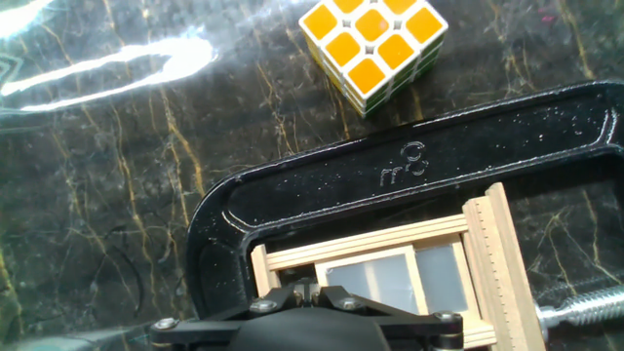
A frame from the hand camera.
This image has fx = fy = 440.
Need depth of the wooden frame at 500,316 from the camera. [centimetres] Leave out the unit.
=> 22.5
